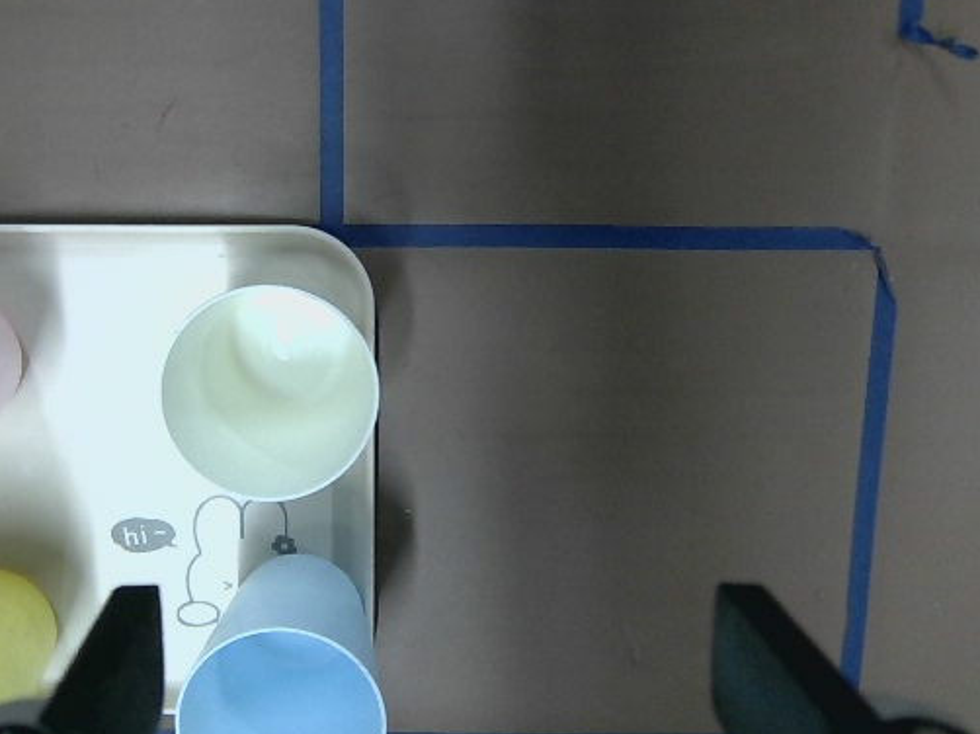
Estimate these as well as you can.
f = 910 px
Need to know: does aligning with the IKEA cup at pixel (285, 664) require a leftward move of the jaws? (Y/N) Y
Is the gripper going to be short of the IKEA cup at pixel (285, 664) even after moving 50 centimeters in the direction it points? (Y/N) N
